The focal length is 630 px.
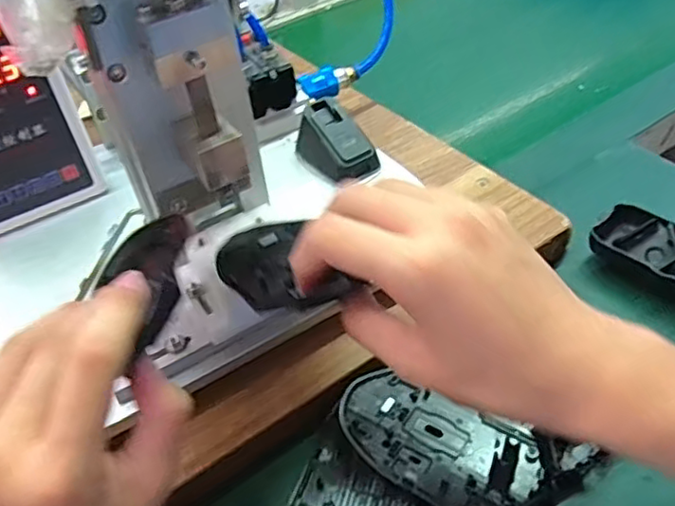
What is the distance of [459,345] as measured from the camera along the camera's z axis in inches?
9.74

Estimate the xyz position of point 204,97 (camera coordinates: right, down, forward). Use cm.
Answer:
(-6.7, -7.8, 31.7)

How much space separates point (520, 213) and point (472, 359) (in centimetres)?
24.6

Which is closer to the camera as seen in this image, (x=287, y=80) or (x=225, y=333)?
(x=225, y=333)

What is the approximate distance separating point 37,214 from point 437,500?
0.353 metres

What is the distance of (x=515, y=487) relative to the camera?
32.4 centimetres

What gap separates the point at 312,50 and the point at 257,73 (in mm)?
405

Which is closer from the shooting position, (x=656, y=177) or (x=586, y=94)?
(x=656, y=177)

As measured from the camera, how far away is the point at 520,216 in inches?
18.39

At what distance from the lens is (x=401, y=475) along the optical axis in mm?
335

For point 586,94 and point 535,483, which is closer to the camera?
point 535,483

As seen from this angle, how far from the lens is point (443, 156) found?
52.7 cm

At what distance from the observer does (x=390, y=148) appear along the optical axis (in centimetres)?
53.9

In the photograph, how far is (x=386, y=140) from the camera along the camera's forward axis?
54.8cm

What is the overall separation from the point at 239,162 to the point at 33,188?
0.213 metres

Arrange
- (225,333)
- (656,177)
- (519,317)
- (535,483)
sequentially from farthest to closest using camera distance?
(656,177)
(225,333)
(535,483)
(519,317)

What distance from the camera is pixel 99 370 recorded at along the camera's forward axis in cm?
21.6

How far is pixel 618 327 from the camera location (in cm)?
26.1

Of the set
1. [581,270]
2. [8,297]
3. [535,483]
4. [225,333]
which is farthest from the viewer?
[581,270]

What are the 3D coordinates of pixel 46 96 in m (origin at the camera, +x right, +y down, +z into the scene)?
(-0.197, -0.106, 0.427)

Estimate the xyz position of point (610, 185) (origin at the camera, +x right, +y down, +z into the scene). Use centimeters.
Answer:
(22.8, -5.7, 52.8)

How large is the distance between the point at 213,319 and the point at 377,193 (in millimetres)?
145

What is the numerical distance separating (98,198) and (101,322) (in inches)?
11.47
